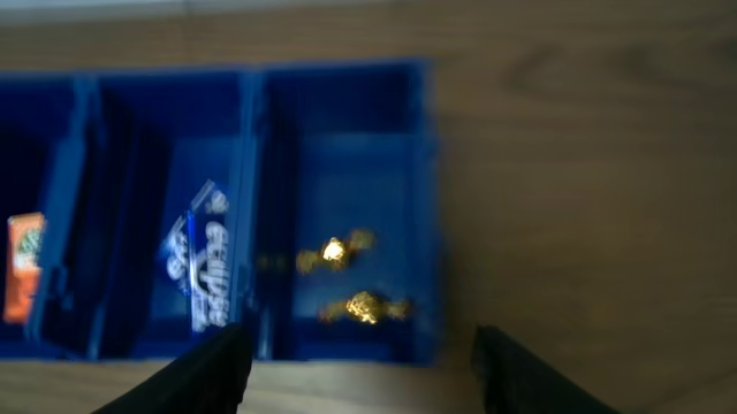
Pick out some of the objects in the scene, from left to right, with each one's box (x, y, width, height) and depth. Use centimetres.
- blue plastic bin: [0, 77, 88, 281]; 24.3 cm
- orange packet: [3, 213, 42, 111]; 21.2 cm
- blue plastic bin: [33, 70, 220, 289]; 26.8 cm
- blue eclipse gum pack: [158, 179, 69, 117]; 24.7 cm
- blue eclipse gum pack: [187, 182, 43, 155]; 23.1 cm
- blue plastic bin: [233, 61, 206, 302]; 27.6 cm
- gold wrapped candy: [296, 230, 78, 45]; 25.3 cm
- gold wrapped candy: [319, 291, 91, 33]; 24.5 cm

